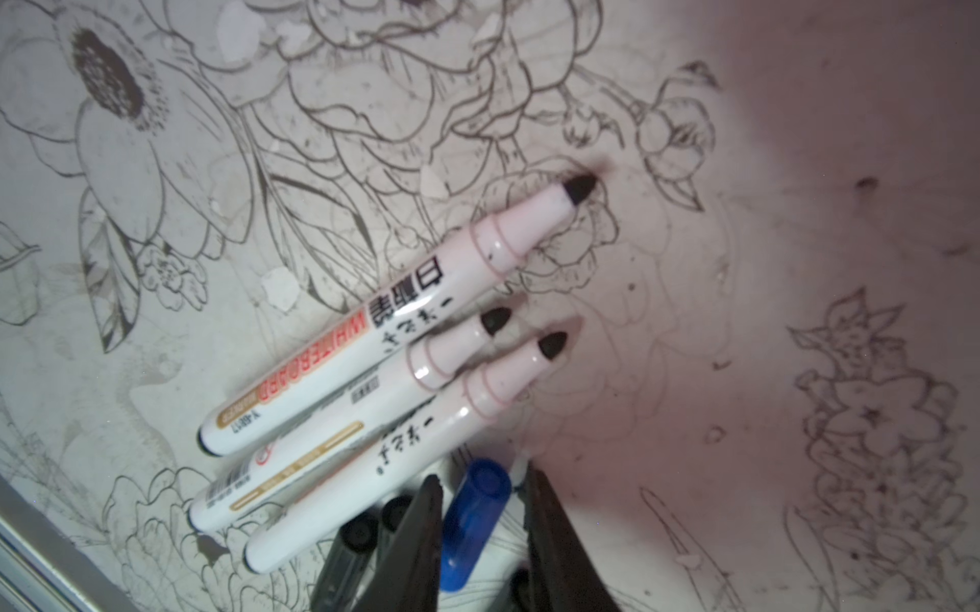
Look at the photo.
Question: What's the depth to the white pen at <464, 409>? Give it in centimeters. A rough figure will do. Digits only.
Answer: 8

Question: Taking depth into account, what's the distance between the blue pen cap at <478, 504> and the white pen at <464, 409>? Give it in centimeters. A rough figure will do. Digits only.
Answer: 3

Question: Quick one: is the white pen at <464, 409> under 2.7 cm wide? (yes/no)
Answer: Yes.

